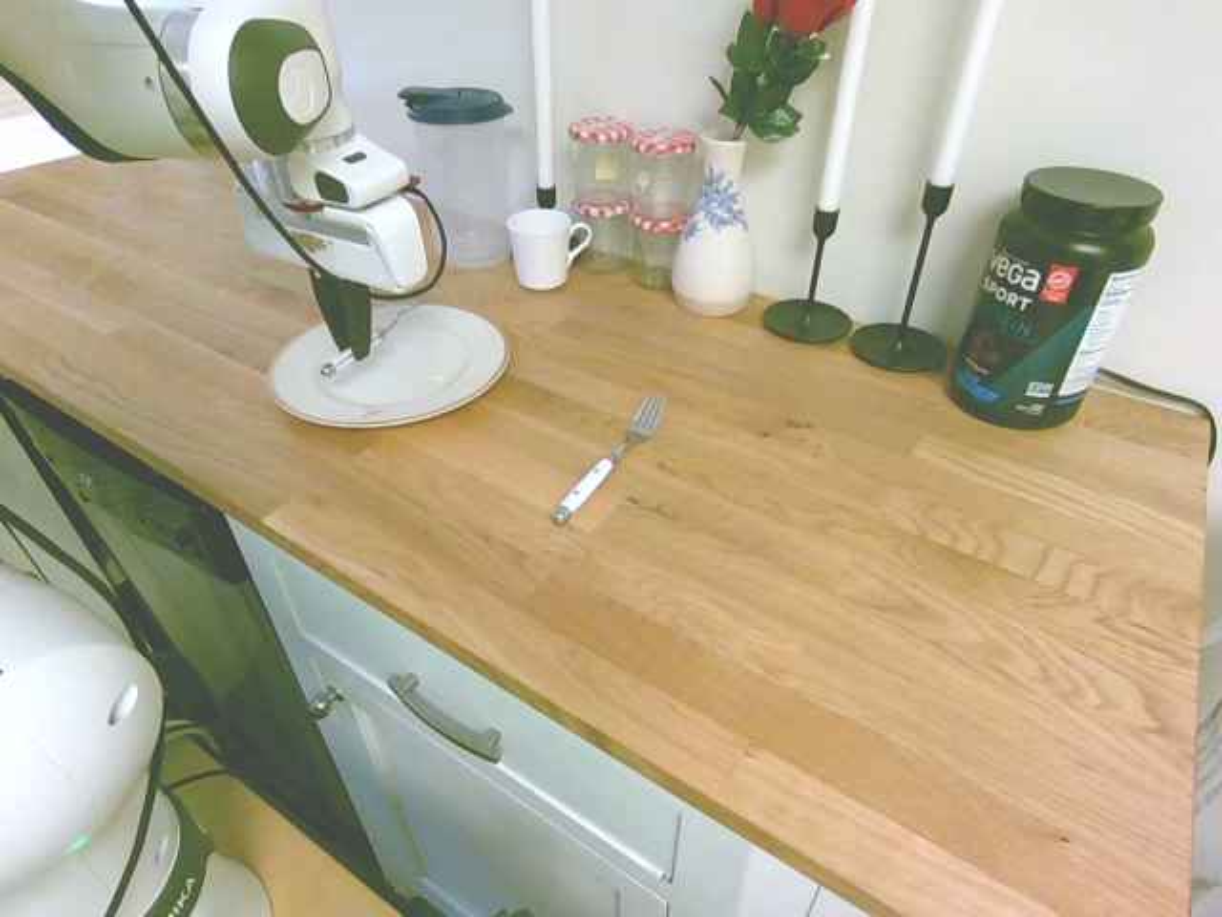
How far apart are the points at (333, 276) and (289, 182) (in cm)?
10.3
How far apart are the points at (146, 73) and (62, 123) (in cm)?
7.5
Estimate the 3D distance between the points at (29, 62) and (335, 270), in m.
0.256
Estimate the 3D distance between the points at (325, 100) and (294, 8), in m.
0.064
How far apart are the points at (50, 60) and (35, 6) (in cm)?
2.9
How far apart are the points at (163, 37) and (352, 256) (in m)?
0.208
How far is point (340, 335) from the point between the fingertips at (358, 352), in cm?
2.7
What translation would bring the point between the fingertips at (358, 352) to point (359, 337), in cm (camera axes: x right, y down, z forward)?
1.0, -1.2, -2.4
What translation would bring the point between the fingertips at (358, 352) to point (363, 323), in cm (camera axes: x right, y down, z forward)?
1.5, -2.4, -2.8
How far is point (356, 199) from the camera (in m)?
0.594
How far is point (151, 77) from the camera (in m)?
0.481
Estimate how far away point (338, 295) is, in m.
0.706
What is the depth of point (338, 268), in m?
0.672
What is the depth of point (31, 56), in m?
0.452
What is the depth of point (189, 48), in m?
0.476
